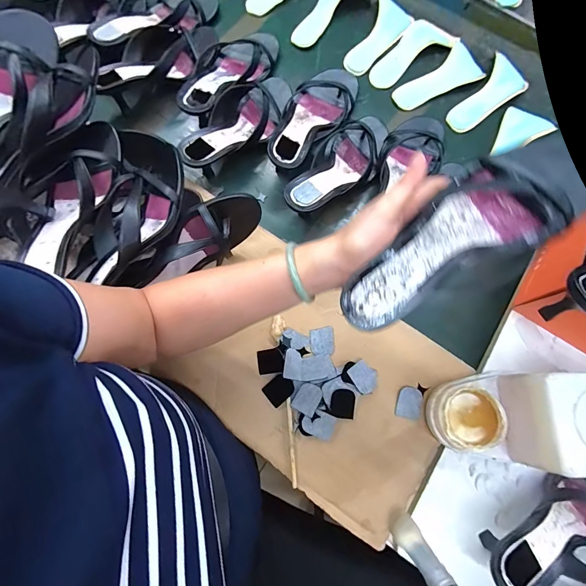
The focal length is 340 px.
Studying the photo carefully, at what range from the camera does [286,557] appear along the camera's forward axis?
0.450 m

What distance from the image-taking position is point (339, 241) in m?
0.288

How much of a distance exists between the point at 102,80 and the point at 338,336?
49.9 cm

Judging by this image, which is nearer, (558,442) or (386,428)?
(558,442)

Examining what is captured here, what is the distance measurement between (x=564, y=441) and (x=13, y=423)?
0.440 meters

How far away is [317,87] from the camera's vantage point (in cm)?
55.4

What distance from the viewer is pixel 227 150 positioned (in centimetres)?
49.2

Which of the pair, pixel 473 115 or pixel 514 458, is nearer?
pixel 514 458

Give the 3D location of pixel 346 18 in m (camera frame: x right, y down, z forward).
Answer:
(0.100, -0.515, 0.637)

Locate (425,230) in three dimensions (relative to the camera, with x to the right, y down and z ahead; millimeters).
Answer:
(115, -55, 294)

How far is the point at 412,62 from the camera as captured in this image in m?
0.620

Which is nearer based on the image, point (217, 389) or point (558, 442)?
point (558, 442)

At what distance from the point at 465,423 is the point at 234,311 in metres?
0.302

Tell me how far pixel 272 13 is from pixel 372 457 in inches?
30.62

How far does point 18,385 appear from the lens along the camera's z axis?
0.557 feet

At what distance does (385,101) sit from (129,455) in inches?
25.48

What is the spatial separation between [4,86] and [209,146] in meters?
0.239

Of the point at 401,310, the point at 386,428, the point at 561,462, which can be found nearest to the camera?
the point at 401,310

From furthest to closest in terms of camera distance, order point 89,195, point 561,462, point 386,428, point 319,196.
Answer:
point 319,196, point 386,428, point 89,195, point 561,462

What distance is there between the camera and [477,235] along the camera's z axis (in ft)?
1.010

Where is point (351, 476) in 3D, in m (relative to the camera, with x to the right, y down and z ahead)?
(0.072, 0.225, 0.415)

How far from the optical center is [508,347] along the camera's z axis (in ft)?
1.537

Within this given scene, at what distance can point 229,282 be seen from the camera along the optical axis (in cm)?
32.2
